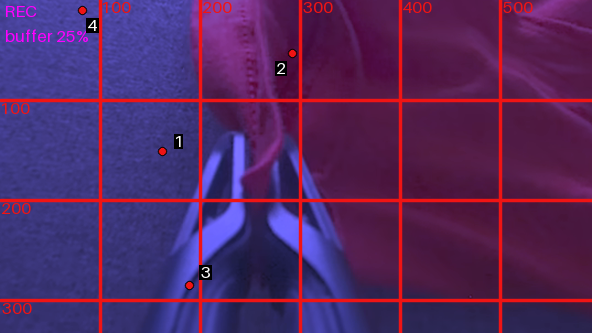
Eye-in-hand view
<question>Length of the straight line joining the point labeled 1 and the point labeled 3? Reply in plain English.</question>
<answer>It's about 6cm.</answer>
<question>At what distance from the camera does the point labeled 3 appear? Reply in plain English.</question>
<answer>Its depth is about 7cm.</answer>
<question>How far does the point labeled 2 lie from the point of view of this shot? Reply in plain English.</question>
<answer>Somewhere near 13cm.</answer>
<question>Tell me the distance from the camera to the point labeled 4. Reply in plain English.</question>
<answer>The camera is 14cm from the point labeled 4.</answer>
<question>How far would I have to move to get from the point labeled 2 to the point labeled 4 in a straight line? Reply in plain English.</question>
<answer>I get 6cm.</answer>
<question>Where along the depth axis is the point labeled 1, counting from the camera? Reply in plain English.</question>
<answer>13cm, roughly.</answer>
